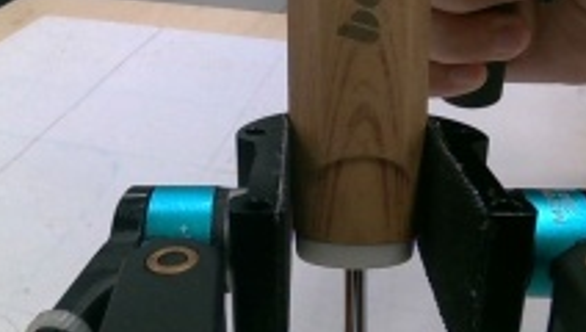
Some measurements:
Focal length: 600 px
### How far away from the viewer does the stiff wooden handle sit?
Its depth is about 0.085 m.

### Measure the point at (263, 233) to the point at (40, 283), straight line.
About 0.267 m.

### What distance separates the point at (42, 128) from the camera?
I'd estimate 0.421 m.

